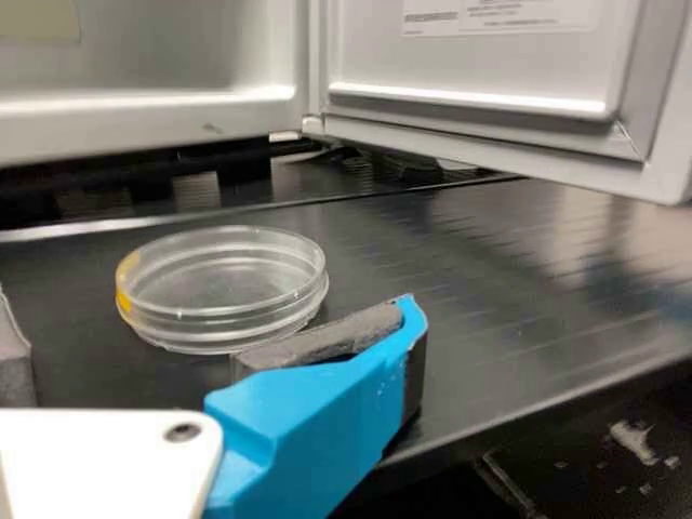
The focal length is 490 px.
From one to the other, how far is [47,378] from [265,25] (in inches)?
16.11

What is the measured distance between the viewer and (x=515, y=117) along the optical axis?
30.1 cm

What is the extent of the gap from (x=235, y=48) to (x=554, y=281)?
1.391 feet

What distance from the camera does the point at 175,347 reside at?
0.629ft

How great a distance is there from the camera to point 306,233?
1.049 feet

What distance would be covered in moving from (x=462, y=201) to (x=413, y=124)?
2.82 inches

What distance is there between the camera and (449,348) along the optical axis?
0.193 meters

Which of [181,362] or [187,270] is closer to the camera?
[181,362]

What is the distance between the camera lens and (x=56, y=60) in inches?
22.10

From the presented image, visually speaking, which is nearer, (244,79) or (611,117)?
(611,117)

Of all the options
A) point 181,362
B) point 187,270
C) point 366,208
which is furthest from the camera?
point 366,208

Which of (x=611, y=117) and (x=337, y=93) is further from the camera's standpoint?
(x=337, y=93)

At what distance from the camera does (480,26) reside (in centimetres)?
30.9

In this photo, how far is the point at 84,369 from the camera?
182mm

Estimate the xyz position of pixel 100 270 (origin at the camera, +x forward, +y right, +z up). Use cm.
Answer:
(26.3, -13.0, -0.8)

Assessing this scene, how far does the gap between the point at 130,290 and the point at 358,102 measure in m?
0.279

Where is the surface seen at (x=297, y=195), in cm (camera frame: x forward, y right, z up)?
(40.7, -3.7, 5.1)

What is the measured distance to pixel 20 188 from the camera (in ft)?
1.081

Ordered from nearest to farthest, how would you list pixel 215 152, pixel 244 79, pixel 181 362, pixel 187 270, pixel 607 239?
1. pixel 181 362
2. pixel 187 270
3. pixel 607 239
4. pixel 215 152
5. pixel 244 79

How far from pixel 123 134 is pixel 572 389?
1.110ft

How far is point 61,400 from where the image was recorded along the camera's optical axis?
0.543ft

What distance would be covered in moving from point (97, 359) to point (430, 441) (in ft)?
0.420

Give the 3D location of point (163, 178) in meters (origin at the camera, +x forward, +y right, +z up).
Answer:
(0.389, -0.142, 0.061)
